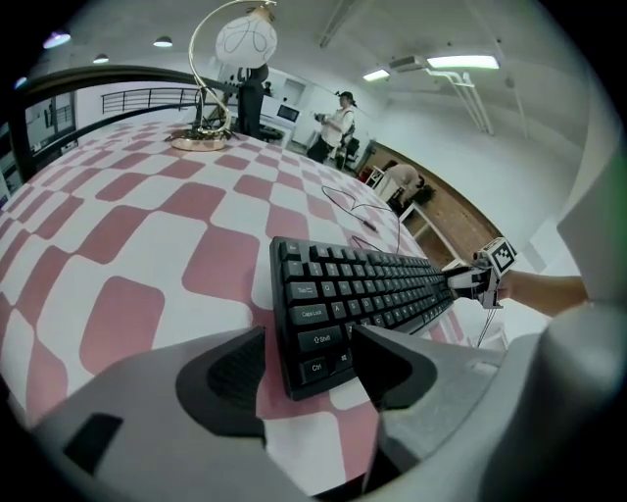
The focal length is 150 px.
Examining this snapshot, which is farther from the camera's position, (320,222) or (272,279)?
(320,222)

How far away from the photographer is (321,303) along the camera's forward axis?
5.20 inches

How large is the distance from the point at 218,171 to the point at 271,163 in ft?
0.579

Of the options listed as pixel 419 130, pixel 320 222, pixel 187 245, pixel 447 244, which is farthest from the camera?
pixel 419 130

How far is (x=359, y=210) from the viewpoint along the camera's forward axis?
0.412 metres

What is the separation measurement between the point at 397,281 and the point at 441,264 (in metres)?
3.095

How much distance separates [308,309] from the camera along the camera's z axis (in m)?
0.119

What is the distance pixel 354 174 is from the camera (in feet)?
16.056

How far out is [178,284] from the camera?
10.4 cm

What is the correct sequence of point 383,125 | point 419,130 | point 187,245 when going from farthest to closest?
point 383,125 > point 419,130 > point 187,245

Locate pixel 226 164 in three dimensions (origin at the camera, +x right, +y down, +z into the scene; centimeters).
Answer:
(-19.1, -19.5, 27.1)

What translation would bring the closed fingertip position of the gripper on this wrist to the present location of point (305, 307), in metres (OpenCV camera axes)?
(-0.015, -0.008, 0.009)

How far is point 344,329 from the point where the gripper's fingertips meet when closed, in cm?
2.2

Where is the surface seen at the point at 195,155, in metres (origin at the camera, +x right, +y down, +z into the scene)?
(-0.267, -0.221, 0.247)

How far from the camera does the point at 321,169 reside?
552mm

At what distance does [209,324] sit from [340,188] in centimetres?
49.5

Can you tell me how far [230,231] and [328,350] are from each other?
16.4cm

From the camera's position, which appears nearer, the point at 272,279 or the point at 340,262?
the point at 272,279

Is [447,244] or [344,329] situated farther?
[447,244]

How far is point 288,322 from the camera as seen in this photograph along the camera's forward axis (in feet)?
0.358

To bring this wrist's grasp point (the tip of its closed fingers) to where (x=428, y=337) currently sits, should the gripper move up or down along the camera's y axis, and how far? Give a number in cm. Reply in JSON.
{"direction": "down", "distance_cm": 9.1}

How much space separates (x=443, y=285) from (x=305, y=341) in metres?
0.375

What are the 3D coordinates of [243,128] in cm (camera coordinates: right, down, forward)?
(-54.8, -97.0, 89.8)

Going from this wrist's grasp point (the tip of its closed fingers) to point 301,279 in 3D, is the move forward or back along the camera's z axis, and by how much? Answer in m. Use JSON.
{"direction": "forward", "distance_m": 0.026}

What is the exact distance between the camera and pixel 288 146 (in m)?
4.151

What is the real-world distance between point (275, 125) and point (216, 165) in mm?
1711

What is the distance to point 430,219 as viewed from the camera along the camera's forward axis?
1.851m
